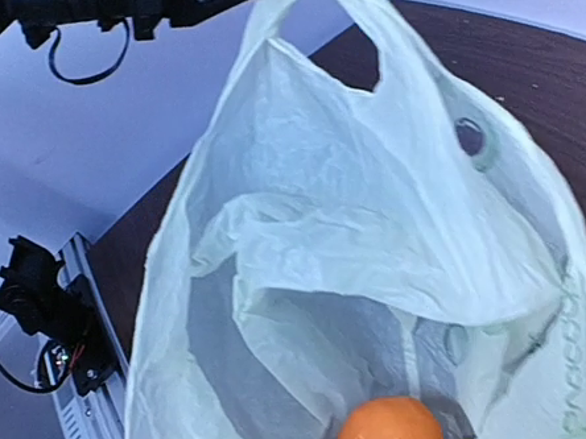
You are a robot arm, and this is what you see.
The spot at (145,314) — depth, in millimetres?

approx. 239 millimetres

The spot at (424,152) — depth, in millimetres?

approx. 208 millimetres

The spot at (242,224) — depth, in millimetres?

approx. 270 millimetres

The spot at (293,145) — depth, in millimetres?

approx. 291 millimetres

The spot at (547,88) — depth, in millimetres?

approx. 456 millimetres

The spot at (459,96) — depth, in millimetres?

approx. 225 millimetres

